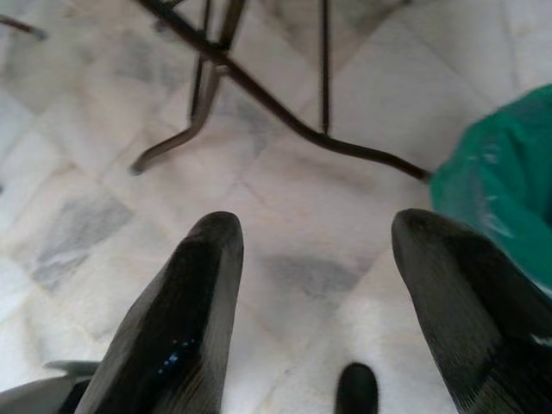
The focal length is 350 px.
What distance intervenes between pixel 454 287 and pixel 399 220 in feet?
0.10

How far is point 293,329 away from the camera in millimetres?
633

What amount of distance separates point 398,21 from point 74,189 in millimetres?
883

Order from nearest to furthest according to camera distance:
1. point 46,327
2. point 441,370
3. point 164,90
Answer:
point 441,370, point 46,327, point 164,90

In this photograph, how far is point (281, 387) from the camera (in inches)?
24.01

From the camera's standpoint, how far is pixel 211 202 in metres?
0.74

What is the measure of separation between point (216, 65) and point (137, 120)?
495mm

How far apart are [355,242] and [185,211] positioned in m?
0.36

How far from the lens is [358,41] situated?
0.85m

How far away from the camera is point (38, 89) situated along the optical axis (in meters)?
0.91

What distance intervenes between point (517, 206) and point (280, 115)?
12.62 inches

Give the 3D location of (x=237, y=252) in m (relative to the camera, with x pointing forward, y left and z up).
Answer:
(0.087, 0.009, -0.011)

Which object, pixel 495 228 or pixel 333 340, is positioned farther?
pixel 333 340

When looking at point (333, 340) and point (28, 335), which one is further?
point (28, 335)

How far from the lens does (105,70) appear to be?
894 mm

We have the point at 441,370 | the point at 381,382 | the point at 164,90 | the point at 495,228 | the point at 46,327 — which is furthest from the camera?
the point at 164,90

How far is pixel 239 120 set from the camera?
79.4 cm

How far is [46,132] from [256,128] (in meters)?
0.54

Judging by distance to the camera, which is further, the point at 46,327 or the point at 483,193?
the point at 46,327

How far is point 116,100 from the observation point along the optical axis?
0.86m

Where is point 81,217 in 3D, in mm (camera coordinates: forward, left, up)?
(790, 441, -25)

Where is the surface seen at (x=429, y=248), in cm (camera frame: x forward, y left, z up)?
(7.8, -3.4, -0.9)

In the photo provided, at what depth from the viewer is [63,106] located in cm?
88.5
